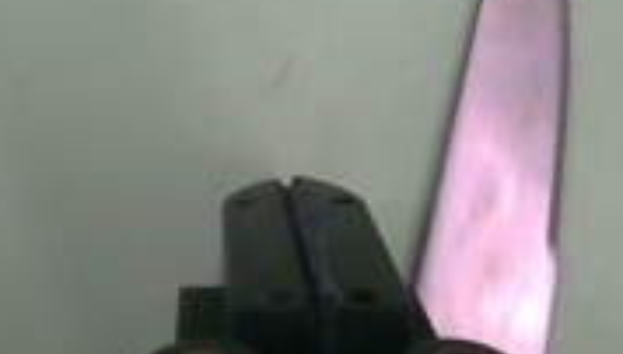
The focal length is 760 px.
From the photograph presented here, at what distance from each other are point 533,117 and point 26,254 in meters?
0.083

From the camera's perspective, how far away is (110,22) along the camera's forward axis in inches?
4.97

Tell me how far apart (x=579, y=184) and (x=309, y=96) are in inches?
1.67

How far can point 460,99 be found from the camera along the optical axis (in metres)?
0.121

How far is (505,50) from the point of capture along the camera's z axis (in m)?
0.122

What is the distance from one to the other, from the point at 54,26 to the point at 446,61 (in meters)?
0.065

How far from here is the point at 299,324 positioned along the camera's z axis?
74 mm

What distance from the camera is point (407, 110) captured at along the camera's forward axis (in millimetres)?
121

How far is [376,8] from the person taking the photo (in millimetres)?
124

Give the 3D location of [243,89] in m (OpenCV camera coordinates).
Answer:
(-0.011, -0.014, 0.123)

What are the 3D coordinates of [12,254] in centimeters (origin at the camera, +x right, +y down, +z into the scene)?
(-5.0, 1.3, 12.2)

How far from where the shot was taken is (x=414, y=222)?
4.69 inches

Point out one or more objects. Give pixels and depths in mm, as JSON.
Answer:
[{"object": "blade", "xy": [505, 162], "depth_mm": 120}]

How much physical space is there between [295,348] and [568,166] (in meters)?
0.062

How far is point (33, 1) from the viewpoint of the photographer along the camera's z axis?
0.127 m
